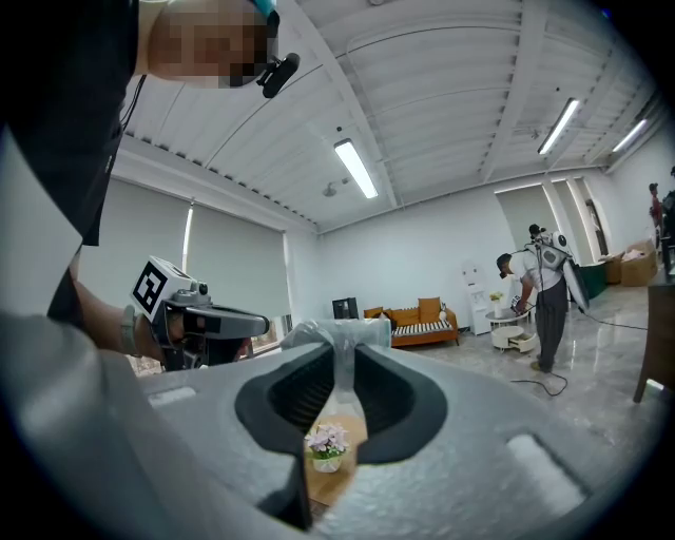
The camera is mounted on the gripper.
Give me the difference in range between the spot at pixel x=306, y=264 and the spot at pixel x=223, y=335, the first being farther. (in m) around 3.30 m
When you look at this picture and think about how far things are from the camera, which would you say is nearer, the spot at pixel x=378, y=151 or the spot at pixel x=459, y=341? the spot at pixel x=378, y=151
Is the gap between the camera and the spot at pixel x=268, y=205 smaller than 1 m? no
More than 1 m between the camera and the spot at pixel x=389, y=172? yes
What's the range from the camera to the spot at pixel x=421, y=230 (m)? around 3.11 m
Find the distance between the spot at pixel x=421, y=230 and the spot at pixel x=378, y=151. (in m) around 1.98 m
